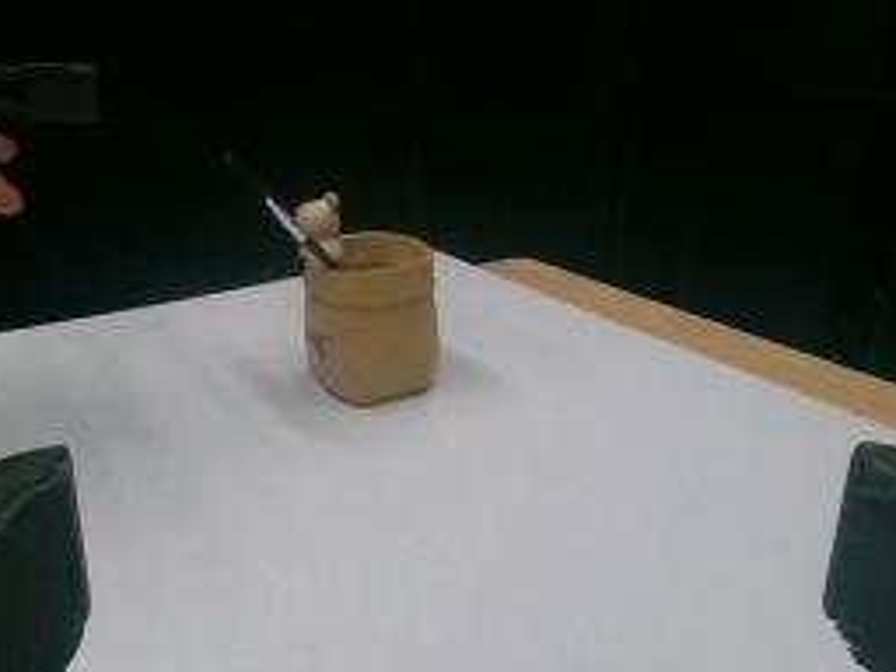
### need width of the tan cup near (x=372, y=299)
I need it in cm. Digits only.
7.1

